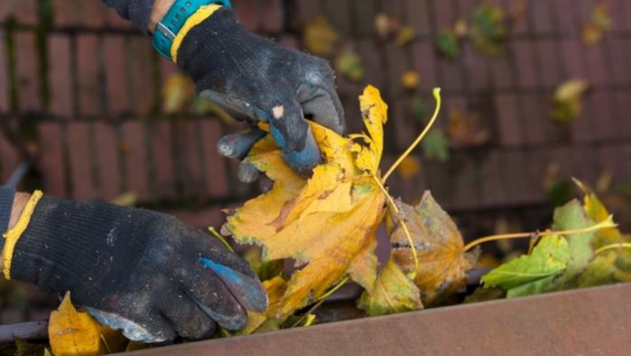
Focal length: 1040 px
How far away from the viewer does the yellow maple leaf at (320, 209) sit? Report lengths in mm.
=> Maybe 741 millimeters.
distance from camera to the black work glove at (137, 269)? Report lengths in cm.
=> Depth: 74.1 centimeters.
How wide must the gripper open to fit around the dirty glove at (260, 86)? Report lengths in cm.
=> Something like 9.4 centimeters.
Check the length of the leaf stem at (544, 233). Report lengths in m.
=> Estimated 0.116 meters.
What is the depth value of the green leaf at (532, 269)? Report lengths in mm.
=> 770 millimeters from the camera.
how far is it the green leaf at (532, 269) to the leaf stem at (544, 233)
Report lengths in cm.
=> 2.9 centimeters
